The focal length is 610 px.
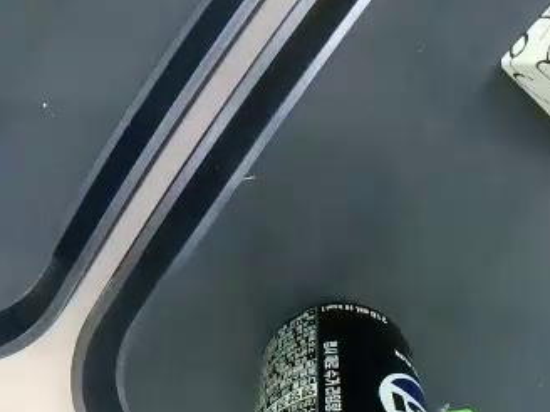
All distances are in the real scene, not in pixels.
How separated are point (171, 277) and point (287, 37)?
0.288 ft

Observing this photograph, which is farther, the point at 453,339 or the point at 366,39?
the point at 453,339

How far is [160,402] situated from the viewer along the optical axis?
0.705 feet

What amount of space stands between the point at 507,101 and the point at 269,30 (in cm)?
8.1

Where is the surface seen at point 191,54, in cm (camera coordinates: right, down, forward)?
(-2.6, -4.8, 18.8)

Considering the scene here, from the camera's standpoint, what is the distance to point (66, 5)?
0.184 m

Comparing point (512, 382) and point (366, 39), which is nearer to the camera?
point (366, 39)

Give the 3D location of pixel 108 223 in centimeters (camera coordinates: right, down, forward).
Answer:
(-5.6, 0.5, 20.0)

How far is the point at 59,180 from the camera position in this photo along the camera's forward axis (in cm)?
19.7

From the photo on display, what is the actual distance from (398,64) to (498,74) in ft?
0.112

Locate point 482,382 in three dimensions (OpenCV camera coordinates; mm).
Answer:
(77, 66, 212)

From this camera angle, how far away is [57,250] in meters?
0.202

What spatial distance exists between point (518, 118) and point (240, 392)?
0.137 metres

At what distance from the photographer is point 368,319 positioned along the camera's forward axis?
0.588 feet

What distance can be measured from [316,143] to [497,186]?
0.063 meters

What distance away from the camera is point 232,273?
20.3 cm

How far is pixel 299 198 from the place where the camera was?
0.648ft

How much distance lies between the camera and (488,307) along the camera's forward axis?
0.674 feet

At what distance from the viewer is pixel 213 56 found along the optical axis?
188 mm

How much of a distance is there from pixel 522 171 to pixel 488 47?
44 millimetres
